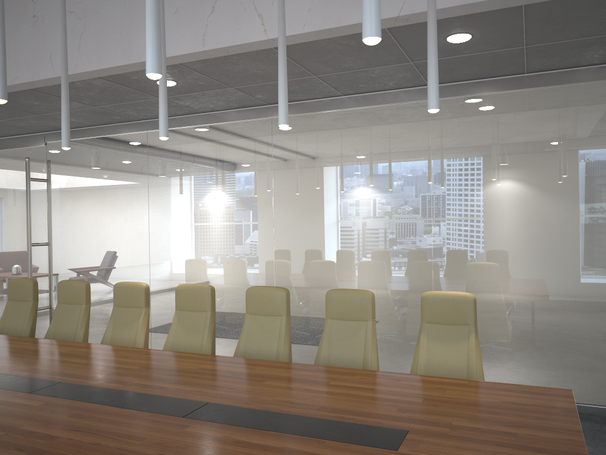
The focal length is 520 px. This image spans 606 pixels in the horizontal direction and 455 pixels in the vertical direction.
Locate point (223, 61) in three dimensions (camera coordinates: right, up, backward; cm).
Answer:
(-74, 155, -490)

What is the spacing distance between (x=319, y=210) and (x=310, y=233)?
312 millimetres

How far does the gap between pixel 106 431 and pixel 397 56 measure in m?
3.88

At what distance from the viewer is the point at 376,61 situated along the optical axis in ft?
16.3

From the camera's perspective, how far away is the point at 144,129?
750 centimetres

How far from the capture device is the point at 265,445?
255 cm

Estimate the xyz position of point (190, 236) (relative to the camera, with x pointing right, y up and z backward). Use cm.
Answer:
(-155, -12, -724)

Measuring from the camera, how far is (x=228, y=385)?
11.6 ft

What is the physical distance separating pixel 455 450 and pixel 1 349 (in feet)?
13.4

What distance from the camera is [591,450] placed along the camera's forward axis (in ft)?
14.7

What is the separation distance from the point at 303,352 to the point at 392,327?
1189 millimetres

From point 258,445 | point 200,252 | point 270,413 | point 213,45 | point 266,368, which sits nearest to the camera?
point 258,445

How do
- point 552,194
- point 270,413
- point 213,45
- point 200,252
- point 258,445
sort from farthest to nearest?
1. point 200,252
2. point 552,194
3. point 213,45
4. point 270,413
5. point 258,445

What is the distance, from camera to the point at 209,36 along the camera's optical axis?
14.9 feet

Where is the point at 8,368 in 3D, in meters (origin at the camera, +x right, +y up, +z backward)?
(-2.28, -1.09, -4.07)

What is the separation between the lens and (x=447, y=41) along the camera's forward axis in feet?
14.6

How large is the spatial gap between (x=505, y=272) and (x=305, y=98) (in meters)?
3.05

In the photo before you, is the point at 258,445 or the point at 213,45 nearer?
the point at 258,445

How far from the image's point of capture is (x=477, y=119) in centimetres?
572

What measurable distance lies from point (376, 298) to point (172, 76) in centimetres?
335

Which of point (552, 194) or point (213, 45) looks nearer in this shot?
point (213, 45)

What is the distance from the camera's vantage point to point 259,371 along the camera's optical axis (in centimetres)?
386

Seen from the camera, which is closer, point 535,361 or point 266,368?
point 266,368
